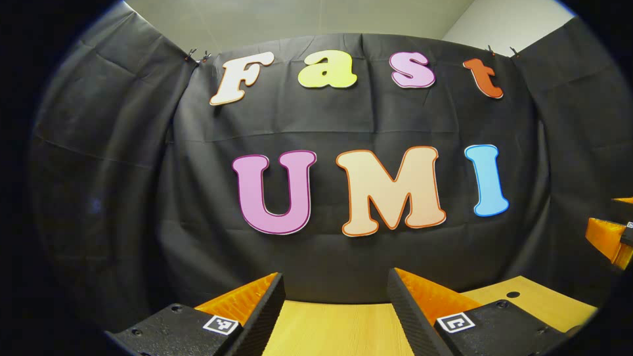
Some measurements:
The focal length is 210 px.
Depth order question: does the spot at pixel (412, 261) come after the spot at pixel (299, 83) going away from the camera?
nope
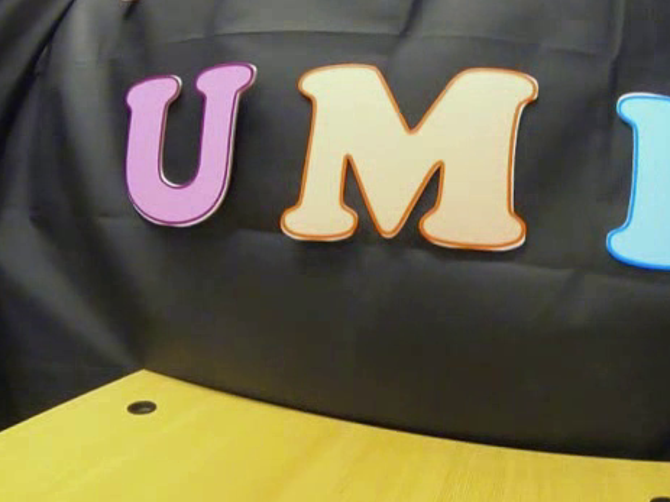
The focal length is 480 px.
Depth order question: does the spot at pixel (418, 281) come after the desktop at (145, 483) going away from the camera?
yep
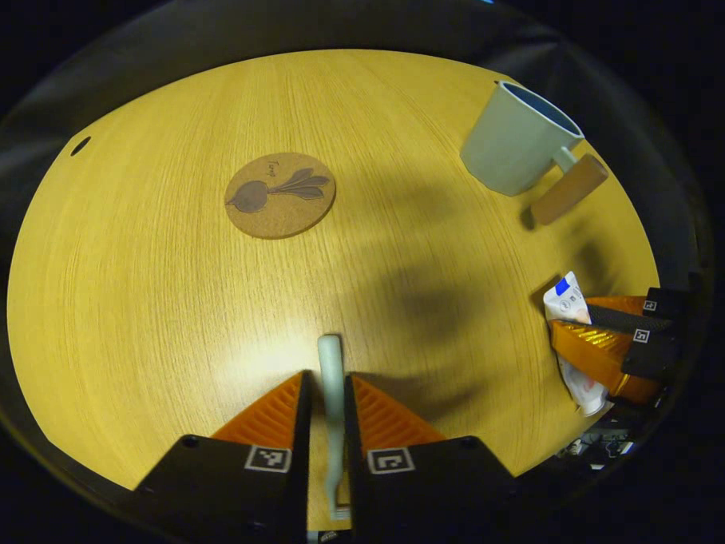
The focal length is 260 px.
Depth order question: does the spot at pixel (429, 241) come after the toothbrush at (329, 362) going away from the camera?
yep
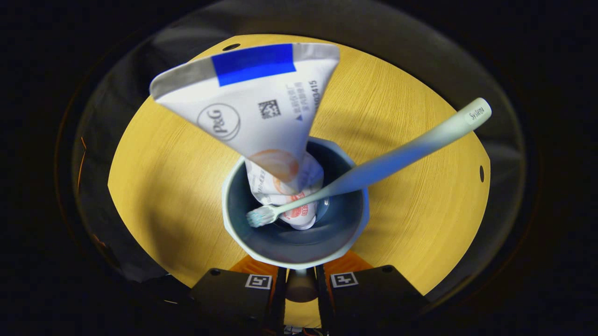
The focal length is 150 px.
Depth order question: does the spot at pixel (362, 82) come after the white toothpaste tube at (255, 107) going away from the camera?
yep
